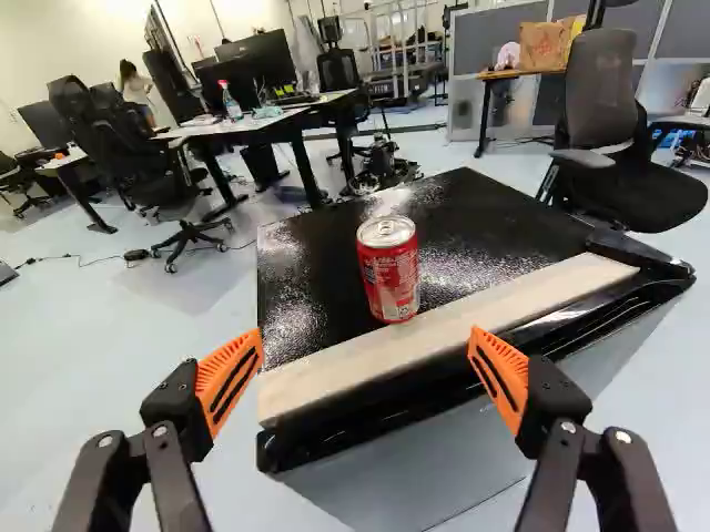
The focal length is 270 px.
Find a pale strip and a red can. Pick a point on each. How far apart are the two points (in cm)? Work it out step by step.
Pale strip: at (338, 368), depth ~ 25.3 cm
Red can: at (388, 249), depth ~ 22.5 cm
Offset in the image plane ~ 11.9 cm
Depth offset = 25.3 - 22.5 = 2.8 cm
Distance = sqrt(offset in the image plane**2 + depth offset**2) = sqrt(11.9**2 + 2.8**2) = 12.2 cm
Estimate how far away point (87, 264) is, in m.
2.34
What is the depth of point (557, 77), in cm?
254.3
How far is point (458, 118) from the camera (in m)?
3.09
